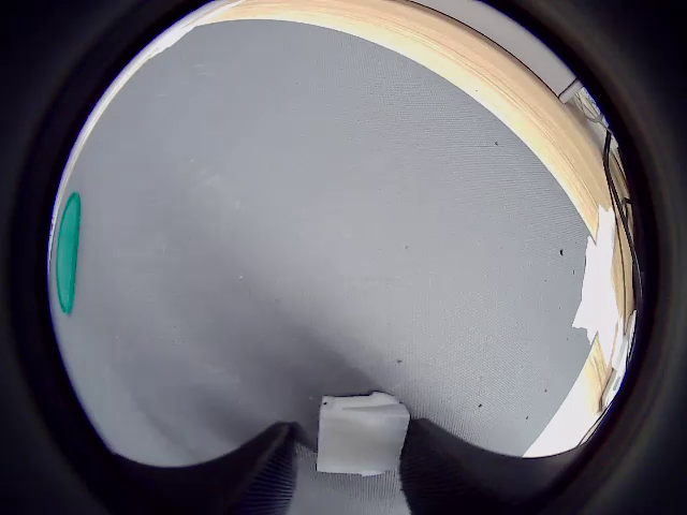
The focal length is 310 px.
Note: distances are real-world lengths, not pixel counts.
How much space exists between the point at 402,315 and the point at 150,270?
84 millimetres

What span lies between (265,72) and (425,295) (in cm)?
10.2

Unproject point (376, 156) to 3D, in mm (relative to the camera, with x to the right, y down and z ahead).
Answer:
(9, -33, 86)

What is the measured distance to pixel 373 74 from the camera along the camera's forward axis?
0.09 meters

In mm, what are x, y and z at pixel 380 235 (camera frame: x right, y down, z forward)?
(9, -8, 84)

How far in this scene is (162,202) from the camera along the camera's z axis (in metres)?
0.08

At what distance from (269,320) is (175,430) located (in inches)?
2.72

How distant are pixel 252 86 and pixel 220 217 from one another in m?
0.06

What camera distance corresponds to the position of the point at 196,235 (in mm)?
83

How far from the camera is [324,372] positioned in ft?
0.26

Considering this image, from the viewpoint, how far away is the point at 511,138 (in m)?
0.09

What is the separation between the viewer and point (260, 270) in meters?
0.08

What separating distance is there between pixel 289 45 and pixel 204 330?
121 mm

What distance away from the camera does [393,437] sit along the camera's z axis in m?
0.07

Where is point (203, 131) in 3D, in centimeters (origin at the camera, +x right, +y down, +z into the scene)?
(-5.3, -5.0, 8.7)

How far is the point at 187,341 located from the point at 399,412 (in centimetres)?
6.7

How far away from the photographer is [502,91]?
9.2 centimetres

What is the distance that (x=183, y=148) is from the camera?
0.283 feet
